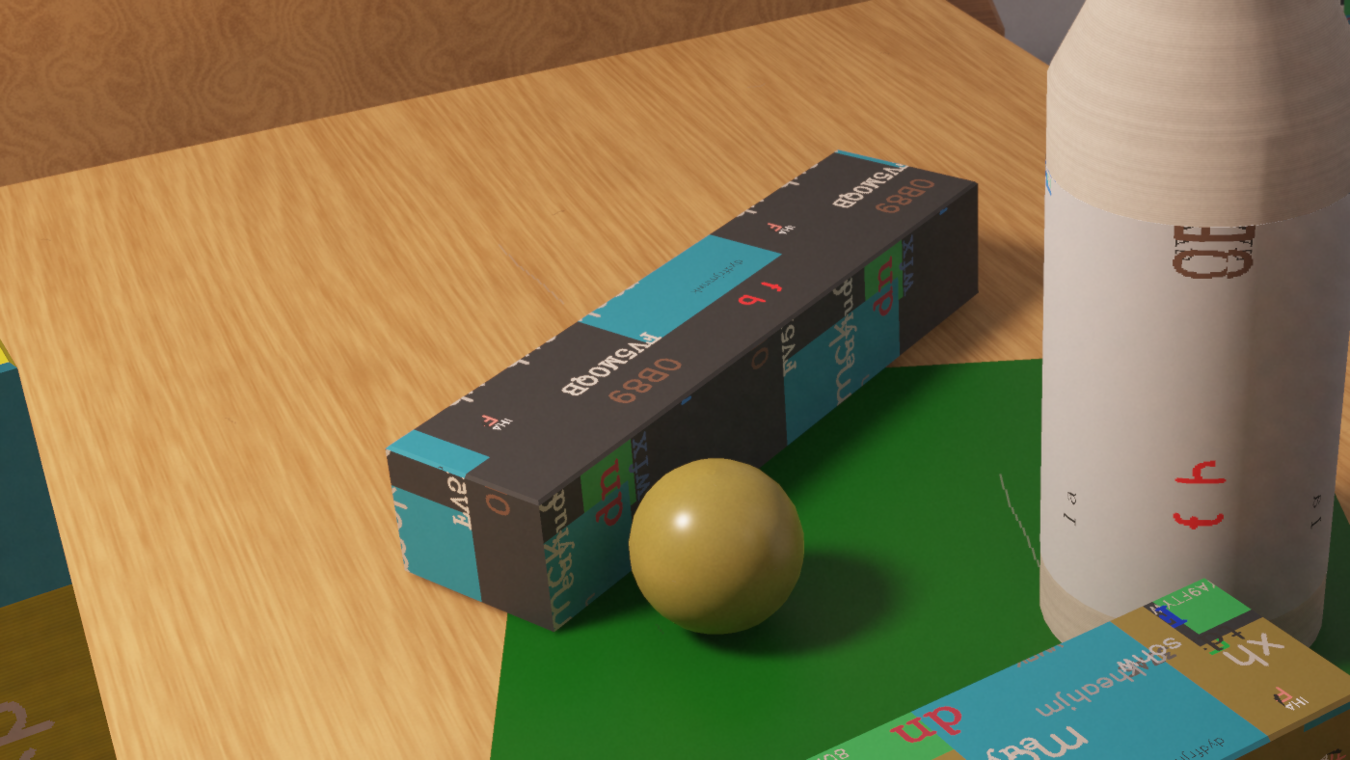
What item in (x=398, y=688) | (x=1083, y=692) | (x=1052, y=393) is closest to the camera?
(x=1083, y=692)

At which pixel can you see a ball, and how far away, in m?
(716,546), 0.479 m

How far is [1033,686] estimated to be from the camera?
42.2 centimetres

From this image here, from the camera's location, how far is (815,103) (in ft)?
2.528

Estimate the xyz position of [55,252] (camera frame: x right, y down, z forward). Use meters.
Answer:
(-0.200, -0.041, 0.709)

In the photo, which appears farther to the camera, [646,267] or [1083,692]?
[646,267]

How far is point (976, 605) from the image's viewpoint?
50.6cm

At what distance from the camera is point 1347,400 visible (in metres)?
0.575

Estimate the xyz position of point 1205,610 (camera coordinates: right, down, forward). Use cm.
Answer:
(10.6, 4.6, 43.9)

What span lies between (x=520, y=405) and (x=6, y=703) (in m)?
0.233

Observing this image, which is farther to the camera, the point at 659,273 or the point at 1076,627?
the point at 659,273

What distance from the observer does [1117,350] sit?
0.442m

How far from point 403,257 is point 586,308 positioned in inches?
2.85

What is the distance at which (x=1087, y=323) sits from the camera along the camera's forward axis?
17.52 inches

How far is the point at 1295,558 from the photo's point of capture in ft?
1.524

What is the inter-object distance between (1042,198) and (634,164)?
0.453 feet

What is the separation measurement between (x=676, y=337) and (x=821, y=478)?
0.169 ft

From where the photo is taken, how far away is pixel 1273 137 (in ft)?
1.347
